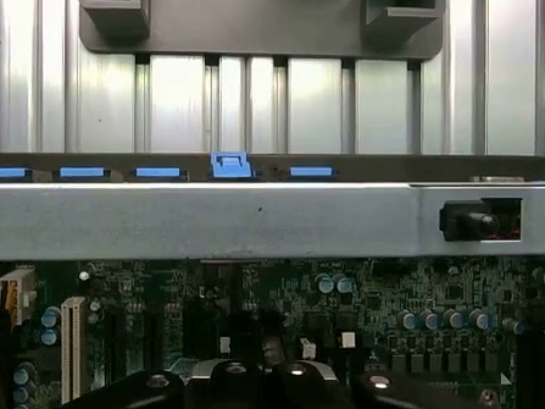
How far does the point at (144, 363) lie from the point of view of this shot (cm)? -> Roughly 25 cm.
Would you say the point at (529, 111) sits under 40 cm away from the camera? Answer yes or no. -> Yes.
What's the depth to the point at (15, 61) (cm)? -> Roughly 26 cm.
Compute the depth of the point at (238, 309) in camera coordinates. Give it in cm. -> Roughly 26 cm.
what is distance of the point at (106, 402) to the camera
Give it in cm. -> Roughly 9 cm.
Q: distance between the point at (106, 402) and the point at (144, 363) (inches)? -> Roughly 7 in.
